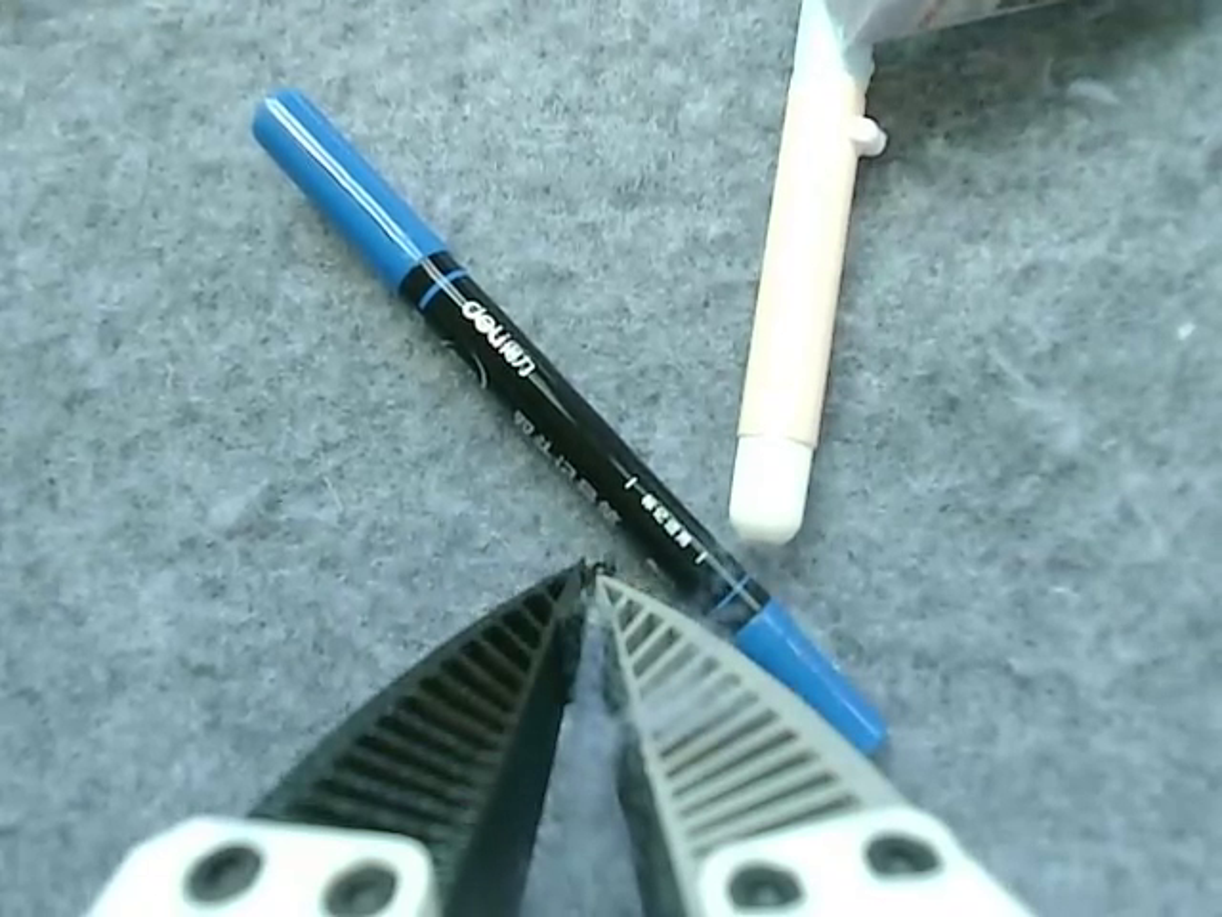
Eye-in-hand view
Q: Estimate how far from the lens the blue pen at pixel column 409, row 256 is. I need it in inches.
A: 6 in.
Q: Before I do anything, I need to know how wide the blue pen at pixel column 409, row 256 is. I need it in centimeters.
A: 1 cm.
